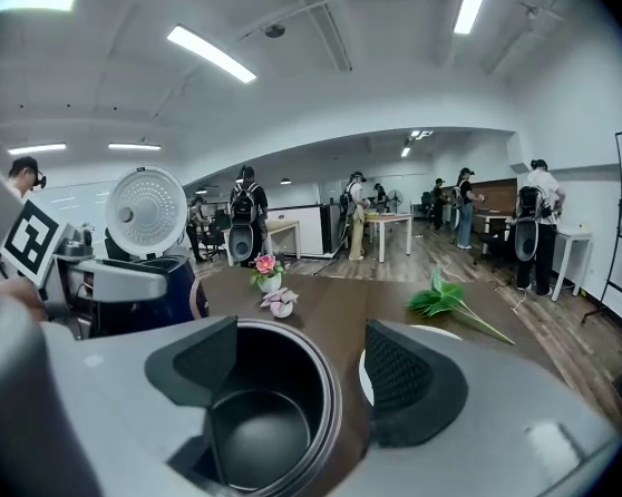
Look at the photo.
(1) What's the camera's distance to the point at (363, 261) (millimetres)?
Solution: 2802 mm
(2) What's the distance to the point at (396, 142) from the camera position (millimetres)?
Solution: 4290 mm
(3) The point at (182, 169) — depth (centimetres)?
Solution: 392.5 cm
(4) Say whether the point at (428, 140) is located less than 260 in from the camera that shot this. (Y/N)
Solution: Y
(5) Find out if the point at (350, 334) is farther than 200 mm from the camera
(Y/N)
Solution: Y
